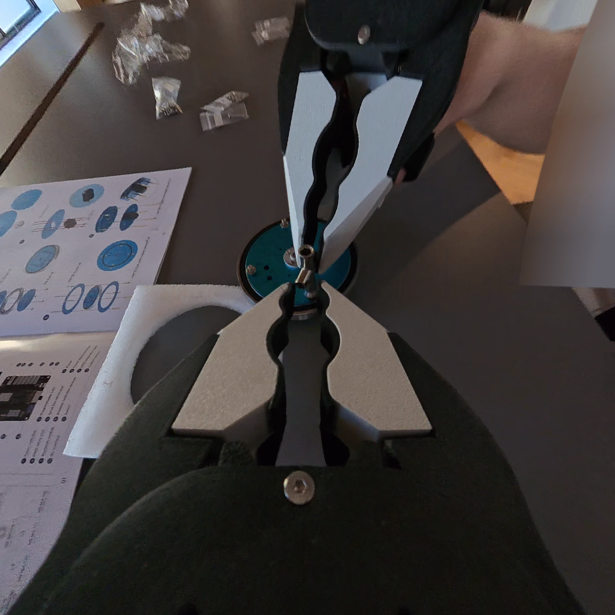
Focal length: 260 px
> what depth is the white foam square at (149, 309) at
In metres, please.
approximately 0.193m
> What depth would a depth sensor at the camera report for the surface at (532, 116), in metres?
approximately 0.206m
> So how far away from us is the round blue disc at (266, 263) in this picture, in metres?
approximately 0.196m
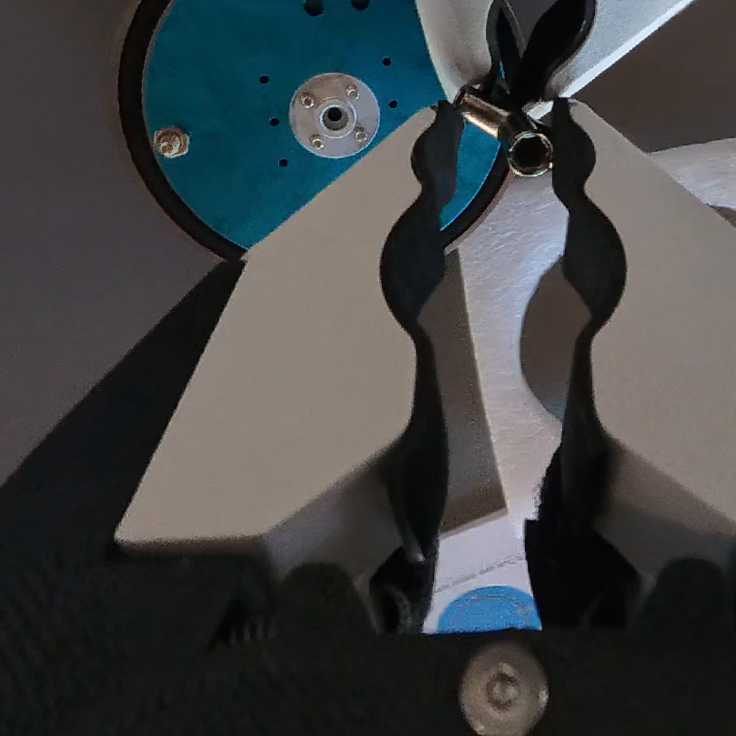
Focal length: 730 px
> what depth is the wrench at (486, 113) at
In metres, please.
approximately 0.134m
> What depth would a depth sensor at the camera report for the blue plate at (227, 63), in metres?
approximately 0.159m
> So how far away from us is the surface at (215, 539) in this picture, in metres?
approximately 0.073m
